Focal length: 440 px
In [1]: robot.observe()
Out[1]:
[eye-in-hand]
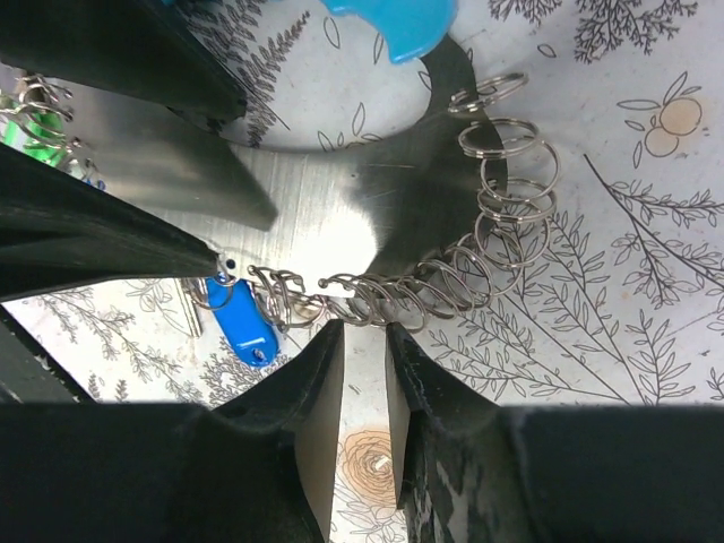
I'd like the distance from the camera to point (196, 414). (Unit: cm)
3 cm
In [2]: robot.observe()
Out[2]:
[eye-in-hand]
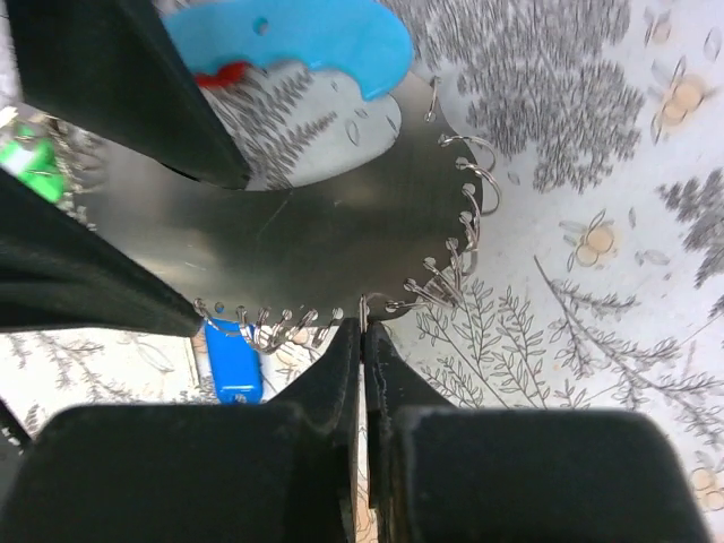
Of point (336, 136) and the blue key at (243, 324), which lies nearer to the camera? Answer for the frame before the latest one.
point (336, 136)
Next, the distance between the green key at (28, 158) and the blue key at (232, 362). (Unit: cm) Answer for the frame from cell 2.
13 cm
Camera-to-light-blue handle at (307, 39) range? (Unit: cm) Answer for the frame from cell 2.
17 cm
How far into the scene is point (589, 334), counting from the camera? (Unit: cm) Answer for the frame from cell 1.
14 cm
